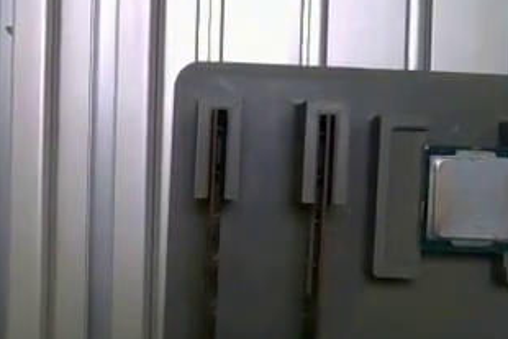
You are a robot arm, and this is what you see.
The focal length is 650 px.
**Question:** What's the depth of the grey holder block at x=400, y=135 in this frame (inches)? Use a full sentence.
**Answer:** The camera sees the grey holder block at x=400, y=135 at a depth of 8.9 in.

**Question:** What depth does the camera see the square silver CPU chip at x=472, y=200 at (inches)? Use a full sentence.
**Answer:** The camera is separated from the square silver CPU chip at x=472, y=200 by 8.8 in.

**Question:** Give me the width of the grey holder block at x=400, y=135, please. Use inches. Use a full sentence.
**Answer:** The estimated width of the grey holder block at x=400, y=135 is 0.6 in.

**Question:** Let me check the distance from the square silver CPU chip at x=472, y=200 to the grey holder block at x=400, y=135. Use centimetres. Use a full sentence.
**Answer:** The Euclidean distance from the square silver CPU chip at x=472, y=200 to the grey holder block at x=400, y=135 measures 3.3 cm.

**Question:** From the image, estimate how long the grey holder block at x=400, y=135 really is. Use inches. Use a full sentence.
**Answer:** A ruler laid along the grey holder block at x=400, y=135 would read about 2.2 in.

